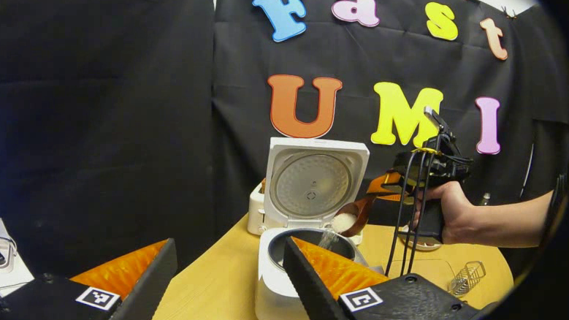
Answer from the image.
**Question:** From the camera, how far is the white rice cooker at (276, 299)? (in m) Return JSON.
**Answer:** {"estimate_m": 0.325}

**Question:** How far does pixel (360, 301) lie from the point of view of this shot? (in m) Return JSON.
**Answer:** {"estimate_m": 0.073}

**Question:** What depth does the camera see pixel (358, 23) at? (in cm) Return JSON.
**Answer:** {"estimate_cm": 82.6}

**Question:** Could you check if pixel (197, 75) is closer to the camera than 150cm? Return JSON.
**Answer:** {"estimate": true}

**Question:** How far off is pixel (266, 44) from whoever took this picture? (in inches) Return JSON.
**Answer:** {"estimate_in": 35.7}

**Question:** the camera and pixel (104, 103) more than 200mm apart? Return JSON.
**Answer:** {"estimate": true}

